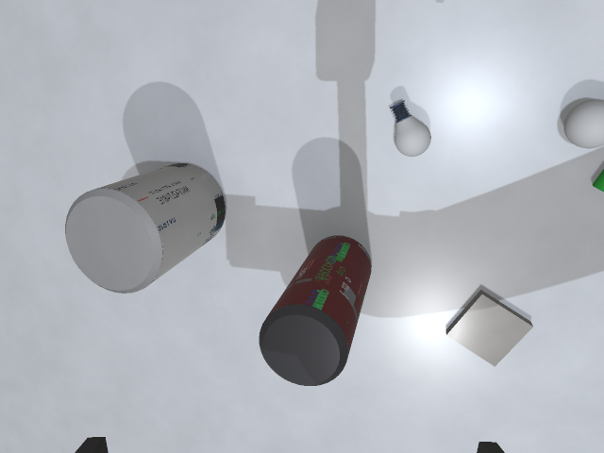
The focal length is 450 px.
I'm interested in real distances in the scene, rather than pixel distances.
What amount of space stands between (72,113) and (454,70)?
0.324m

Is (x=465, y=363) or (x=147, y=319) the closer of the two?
(x=465, y=363)

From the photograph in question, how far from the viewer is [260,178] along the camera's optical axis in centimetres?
37.5

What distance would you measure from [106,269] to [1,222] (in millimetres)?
236

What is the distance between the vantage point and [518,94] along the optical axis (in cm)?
31.0

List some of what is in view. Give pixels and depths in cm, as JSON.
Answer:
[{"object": "bulb", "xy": [410, 132], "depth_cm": 31.2}, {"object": "tile", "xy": [488, 327], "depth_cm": 35.5}, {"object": "can", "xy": [318, 313], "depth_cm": 24.9}]

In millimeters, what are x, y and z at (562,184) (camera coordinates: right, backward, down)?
(185, -320, -30)

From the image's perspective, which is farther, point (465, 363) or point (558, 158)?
point (465, 363)

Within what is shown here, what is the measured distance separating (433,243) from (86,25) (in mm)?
336

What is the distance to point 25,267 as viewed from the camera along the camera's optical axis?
0.469 metres

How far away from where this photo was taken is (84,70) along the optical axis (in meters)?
0.386

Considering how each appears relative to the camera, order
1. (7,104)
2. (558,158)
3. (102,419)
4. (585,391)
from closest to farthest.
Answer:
(558,158) < (585,391) < (7,104) < (102,419)

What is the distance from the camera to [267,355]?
0.862 feet

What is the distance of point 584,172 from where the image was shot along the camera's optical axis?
0.314 m

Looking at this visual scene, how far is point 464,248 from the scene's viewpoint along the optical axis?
1.149 ft

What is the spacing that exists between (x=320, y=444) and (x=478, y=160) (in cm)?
30.5

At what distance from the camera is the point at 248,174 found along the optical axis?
0.377m

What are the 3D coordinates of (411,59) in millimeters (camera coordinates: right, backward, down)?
(78, -320, -118)
